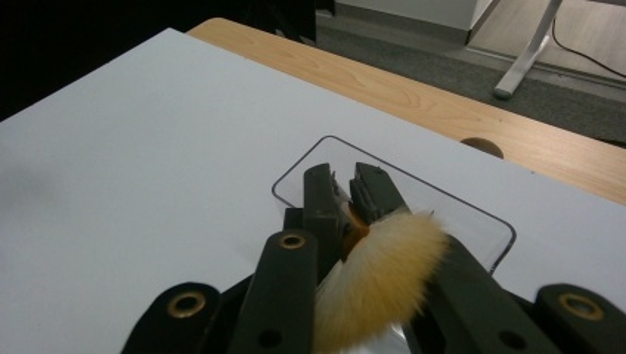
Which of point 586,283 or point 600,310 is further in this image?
point 586,283

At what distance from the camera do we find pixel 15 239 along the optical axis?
320 millimetres

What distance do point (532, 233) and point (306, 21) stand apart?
1.438 metres

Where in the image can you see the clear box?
(485,219)

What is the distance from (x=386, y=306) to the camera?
64mm

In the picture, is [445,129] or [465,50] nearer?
[445,129]

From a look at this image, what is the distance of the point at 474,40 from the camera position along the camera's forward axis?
161.3 cm

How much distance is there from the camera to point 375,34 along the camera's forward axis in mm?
1750

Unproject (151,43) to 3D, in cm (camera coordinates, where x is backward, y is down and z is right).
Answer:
(-54.0, -22.6, -27.3)

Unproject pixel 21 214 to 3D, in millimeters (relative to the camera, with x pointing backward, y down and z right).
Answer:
(-339, 40, -309)

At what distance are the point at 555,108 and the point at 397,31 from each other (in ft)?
2.821

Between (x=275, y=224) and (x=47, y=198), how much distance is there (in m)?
0.261

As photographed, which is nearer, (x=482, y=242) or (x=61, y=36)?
(x=482, y=242)

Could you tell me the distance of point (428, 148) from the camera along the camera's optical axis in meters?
0.343

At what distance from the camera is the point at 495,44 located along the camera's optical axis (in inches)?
61.94

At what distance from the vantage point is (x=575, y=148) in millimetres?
349

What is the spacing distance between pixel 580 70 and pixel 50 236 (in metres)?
1.906

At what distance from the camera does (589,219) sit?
0.278 metres
